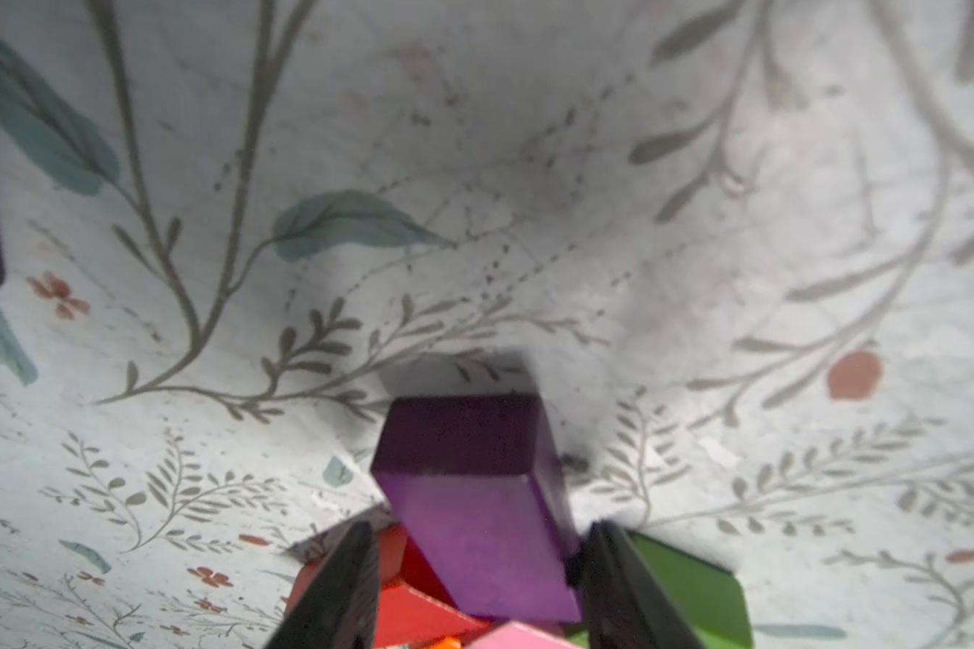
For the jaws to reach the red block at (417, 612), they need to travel 18 mm to the left, 34 mm down and 8 mm forward.
